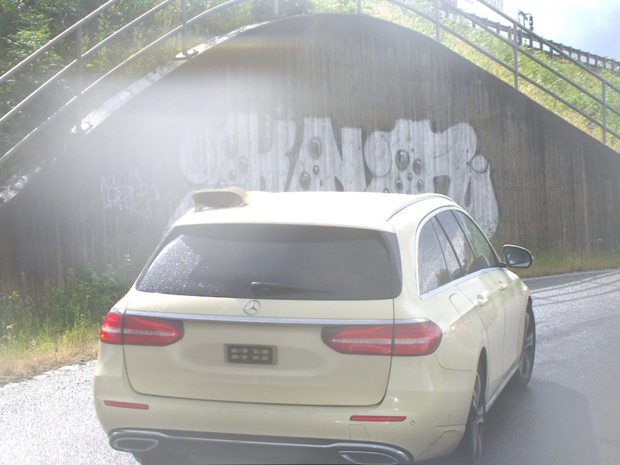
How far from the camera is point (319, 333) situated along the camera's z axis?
5.86 m

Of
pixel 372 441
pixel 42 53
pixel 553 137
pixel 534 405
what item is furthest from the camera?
pixel 553 137

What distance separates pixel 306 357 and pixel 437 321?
634 mm

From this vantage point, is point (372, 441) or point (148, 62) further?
point (148, 62)

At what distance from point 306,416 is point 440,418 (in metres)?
0.59

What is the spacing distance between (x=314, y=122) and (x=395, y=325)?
12.3 metres

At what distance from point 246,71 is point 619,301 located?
17.9 ft

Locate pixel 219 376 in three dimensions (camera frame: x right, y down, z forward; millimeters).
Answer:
(-402, 637, 5929)

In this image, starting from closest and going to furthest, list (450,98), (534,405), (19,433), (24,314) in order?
(19,433) < (534,405) < (24,314) < (450,98)

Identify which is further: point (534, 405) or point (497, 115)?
point (497, 115)

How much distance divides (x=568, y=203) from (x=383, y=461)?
1682 centimetres

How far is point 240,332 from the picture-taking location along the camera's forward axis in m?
5.87

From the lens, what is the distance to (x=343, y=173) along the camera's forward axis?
60.9 feet

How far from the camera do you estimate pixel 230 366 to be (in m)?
5.90

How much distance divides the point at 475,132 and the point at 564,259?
237cm

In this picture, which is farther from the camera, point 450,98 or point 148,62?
point 450,98

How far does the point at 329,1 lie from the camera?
19.2 m

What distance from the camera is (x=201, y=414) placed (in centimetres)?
601

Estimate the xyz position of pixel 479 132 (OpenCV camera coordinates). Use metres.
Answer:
(2.63, -1.55, 20.60)

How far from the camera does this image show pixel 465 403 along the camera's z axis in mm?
6082

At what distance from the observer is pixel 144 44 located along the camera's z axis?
17.5 m

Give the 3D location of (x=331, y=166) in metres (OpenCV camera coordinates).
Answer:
(0.29, -0.91, 18.32)

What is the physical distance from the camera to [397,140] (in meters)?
19.4
